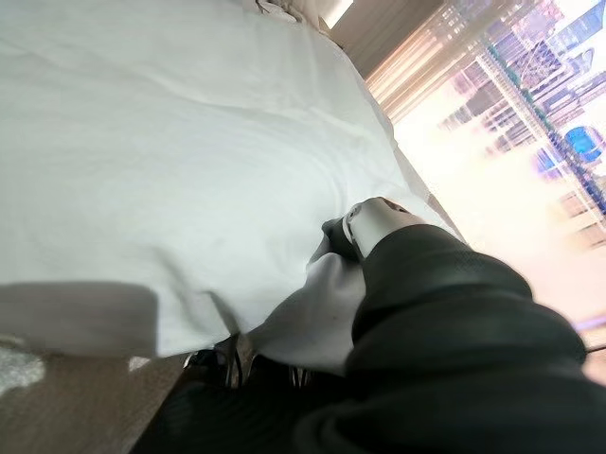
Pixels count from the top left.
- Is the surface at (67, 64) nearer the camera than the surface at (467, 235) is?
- Yes
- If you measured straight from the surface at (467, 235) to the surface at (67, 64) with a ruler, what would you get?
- The distance from the surface at (467, 235) to the surface at (67, 64) is 3.58 m.
